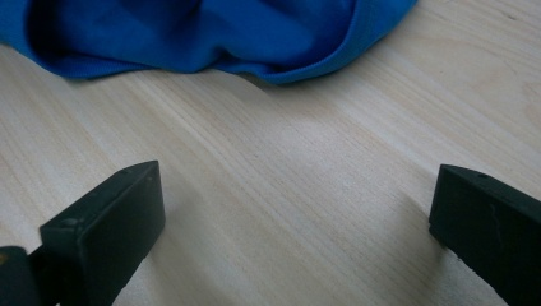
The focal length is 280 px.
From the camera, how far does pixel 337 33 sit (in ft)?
0.353

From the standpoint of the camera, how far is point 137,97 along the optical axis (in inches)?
4.82

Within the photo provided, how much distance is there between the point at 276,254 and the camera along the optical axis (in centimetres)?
9.2

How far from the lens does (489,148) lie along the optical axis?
0.363 ft

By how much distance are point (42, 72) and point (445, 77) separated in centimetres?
18.8

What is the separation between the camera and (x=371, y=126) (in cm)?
11.5

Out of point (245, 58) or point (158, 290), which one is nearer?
point (158, 290)

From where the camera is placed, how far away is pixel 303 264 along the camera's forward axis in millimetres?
91

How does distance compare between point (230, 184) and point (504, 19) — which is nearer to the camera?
point (230, 184)

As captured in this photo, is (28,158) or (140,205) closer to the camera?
(140,205)

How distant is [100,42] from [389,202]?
0.135 m

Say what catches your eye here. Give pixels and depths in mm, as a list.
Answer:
- shirt (204,32): 115 mm
- table (287,191): 102 mm

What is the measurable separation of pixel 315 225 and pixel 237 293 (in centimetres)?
3.4

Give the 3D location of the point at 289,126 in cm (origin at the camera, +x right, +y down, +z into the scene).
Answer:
(0.8, -1.1, 11.5)

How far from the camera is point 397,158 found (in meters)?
0.109

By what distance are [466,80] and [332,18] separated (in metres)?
0.073

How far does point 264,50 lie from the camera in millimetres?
113

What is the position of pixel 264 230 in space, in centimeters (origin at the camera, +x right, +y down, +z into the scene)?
(-0.2, 2.7, 9.6)
